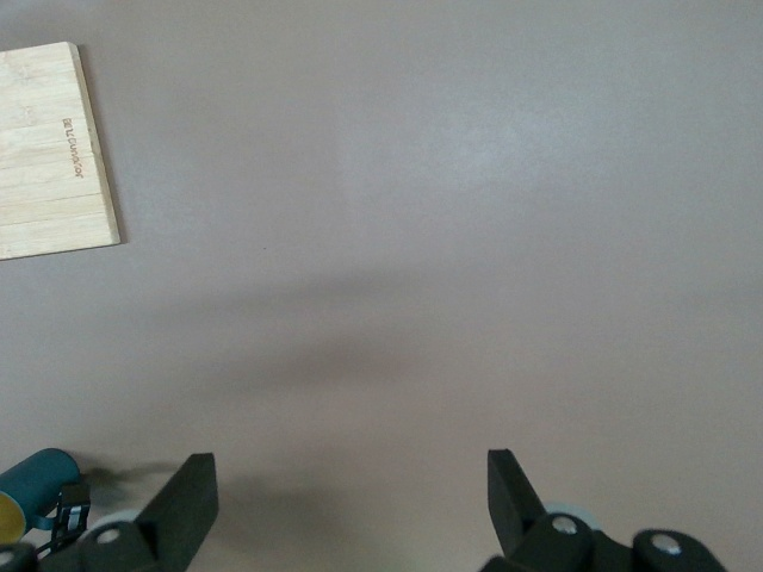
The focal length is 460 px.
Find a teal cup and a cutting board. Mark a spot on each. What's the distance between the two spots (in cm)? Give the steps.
Teal cup: at (30, 485), depth ≈ 57.2 cm
Cutting board: at (56, 209), depth ≈ 56.6 cm
Offset in the image plane ≈ 34.7 cm
Depth offset = 57.2 − 56.6 = 0.6 cm
Distance = √(offset in the image plane² + depth offset²) = √(34.7² + 0.6²) = 34.7 cm
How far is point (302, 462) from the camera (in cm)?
62.3
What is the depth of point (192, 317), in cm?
59.7
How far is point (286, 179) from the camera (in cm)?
55.6
